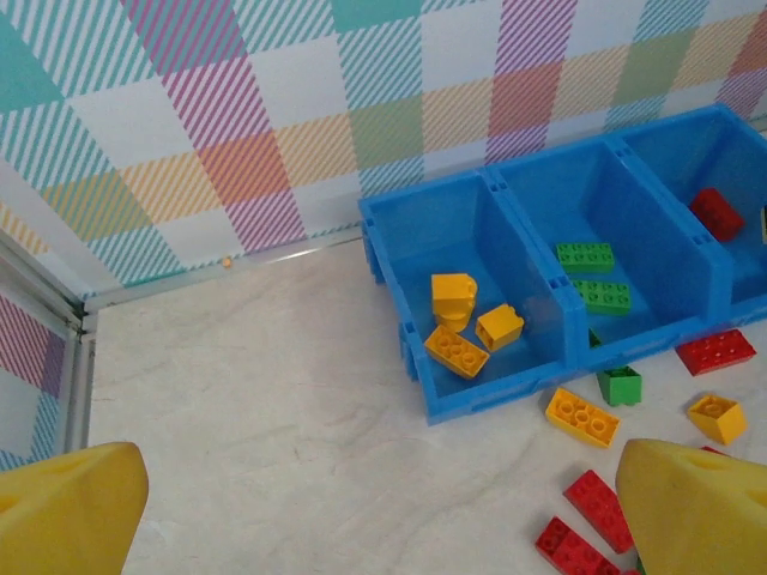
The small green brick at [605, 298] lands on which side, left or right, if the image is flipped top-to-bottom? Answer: right
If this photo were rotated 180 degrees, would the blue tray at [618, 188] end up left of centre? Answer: yes
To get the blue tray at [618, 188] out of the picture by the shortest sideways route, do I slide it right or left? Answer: right
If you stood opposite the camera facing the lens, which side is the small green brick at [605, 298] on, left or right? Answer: left
